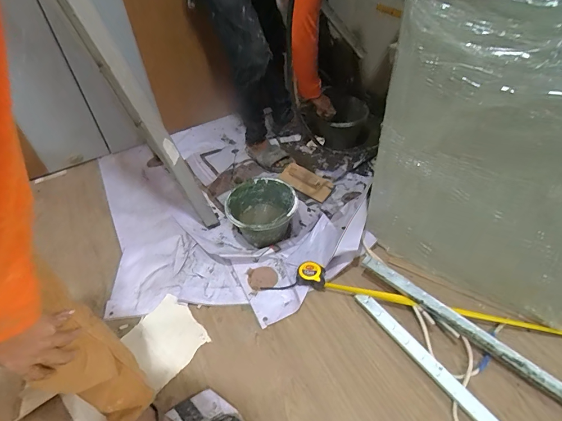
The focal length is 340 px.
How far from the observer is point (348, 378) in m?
0.925

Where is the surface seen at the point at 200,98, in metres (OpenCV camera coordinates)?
(-0.402, -0.558, 1.685)

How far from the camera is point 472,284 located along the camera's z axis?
105.4 centimetres

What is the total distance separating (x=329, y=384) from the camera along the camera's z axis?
0.917 m

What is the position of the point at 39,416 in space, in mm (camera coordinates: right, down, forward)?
(-623, 529, 845)

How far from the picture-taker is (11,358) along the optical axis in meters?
0.444

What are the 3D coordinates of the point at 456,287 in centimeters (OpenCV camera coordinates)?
(53.8, 23.8, 109.2)

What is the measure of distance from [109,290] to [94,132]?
0.850 meters

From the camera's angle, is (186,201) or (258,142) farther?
(258,142)

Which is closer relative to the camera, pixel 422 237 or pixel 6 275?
pixel 6 275

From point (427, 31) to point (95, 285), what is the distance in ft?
3.954

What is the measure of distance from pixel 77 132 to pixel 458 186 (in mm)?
1575

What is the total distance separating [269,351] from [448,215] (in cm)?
63.5

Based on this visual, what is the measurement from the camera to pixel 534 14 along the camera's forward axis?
0.613 m

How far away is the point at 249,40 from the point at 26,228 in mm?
1098

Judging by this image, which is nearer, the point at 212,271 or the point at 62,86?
the point at 212,271

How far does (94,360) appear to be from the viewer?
580mm

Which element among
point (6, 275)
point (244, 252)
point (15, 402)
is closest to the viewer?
point (6, 275)

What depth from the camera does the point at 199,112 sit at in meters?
1.731

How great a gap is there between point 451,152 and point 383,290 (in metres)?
0.470

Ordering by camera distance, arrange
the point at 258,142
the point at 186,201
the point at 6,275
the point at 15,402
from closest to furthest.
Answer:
1. the point at 6,275
2. the point at 15,402
3. the point at 186,201
4. the point at 258,142

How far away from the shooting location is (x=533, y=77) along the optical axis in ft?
2.102

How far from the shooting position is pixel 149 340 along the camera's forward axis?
101.2cm
